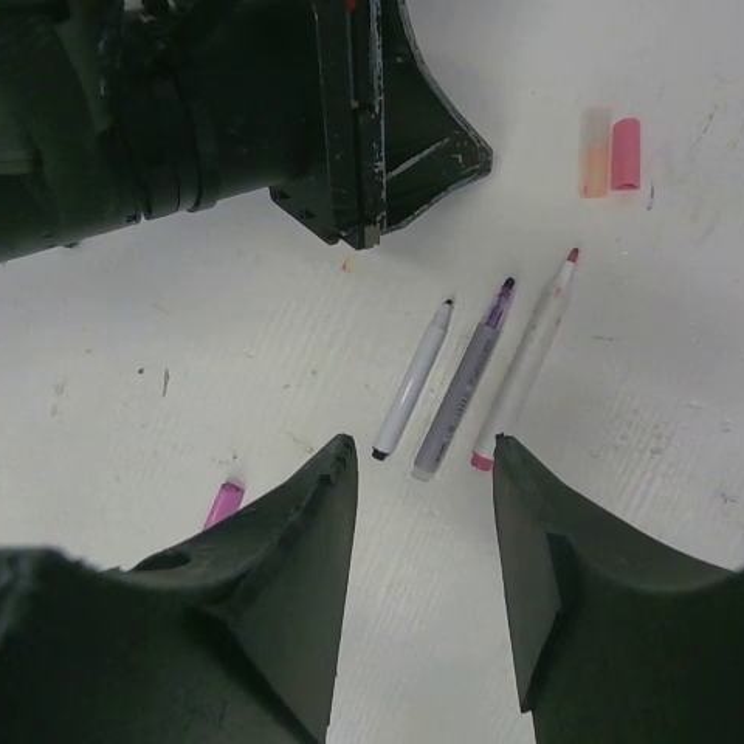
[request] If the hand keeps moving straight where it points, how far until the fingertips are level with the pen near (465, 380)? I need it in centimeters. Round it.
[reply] approx. 10 cm
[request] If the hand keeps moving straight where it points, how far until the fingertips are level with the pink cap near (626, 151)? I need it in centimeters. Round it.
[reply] approx. 17 cm
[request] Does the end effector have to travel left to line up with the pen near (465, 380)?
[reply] no
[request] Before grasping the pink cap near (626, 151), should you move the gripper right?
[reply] yes
